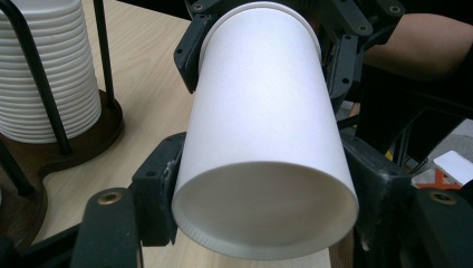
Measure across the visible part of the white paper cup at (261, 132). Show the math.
Physical size ~ 4.8 cm
Edge pixels: (183, 152), (332, 115)
Size in the image = sqrt((332 - 183)**2 + (152 - 115)**2) = 154 px
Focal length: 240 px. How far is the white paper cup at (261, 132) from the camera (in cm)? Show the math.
Depth = focal length * physical size / size in the image = 240 * 4.8 / 154 = 7.5 cm
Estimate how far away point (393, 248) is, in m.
0.067
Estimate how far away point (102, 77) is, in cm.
28.8
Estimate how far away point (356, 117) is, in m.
1.297
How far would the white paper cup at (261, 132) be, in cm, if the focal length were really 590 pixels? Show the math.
Depth = focal length * physical size / size in the image = 590 * 4.8 / 154 = 18.4 cm
